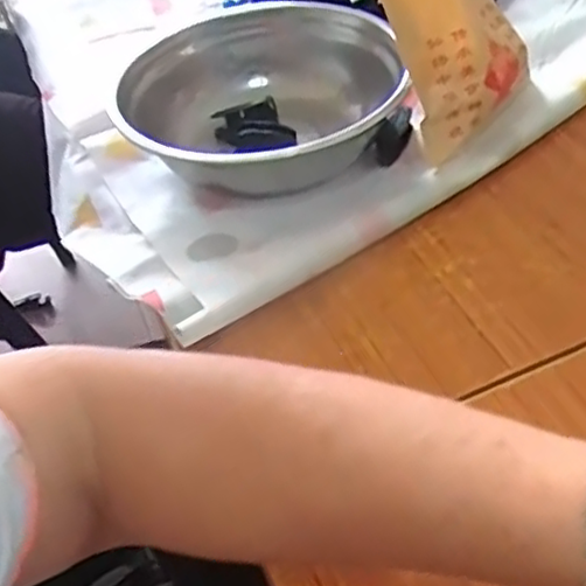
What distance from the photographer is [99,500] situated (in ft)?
0.87

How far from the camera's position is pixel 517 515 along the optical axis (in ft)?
0.75

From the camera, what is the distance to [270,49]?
0.60 meters

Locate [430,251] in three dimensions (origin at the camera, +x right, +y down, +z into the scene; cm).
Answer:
(8.6, -2.6, 47.0)

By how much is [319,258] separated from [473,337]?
0.10 m

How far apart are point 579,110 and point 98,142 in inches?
14.00

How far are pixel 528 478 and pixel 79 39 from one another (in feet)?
2.05

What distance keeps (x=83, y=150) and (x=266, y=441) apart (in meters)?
0.38

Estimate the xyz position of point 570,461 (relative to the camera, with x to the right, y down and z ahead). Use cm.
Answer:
(9.0, 5.5, 23.9)

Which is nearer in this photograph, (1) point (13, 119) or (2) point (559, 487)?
(2) point (559, 487)

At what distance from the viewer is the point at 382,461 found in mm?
246

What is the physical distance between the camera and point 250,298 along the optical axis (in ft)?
1.41

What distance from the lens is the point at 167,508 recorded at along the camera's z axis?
0.27 metres

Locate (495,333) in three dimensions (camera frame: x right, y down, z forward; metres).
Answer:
(0.116, 0.023, 0.424)

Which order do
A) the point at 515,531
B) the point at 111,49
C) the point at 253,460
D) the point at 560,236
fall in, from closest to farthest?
the point at 515,531 < the point at 253,460 < the point at 560,236 < the point at 111,49

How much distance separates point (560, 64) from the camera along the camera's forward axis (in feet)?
1.94

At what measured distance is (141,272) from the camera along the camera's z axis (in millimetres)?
466

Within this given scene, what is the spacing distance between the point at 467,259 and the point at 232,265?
0.14m

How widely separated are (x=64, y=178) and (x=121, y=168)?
5.2 cm

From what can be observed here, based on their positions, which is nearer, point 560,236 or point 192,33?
point 560,236

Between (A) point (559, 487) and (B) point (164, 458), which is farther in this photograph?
(B) point (164, 458)

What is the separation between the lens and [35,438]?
10.21 inches

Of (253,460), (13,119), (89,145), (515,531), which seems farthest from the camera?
(13,119)
